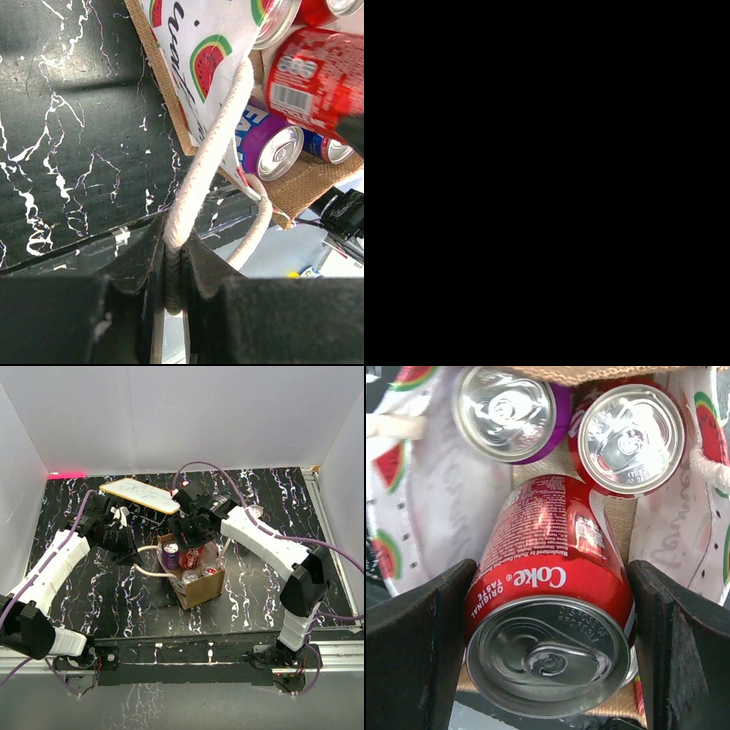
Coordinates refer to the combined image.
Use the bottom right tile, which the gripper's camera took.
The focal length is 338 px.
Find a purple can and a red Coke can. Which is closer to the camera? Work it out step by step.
Purple can: at (504, 411), depth: about 17.1 cm
Red Coke can: at (550, 601), depth: about 10.2 cm
Compare the depths: 10.2 < 17.1
Closer to the camera: red Coke can
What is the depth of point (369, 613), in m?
0.09
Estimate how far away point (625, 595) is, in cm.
11.8
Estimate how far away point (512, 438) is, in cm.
17.7
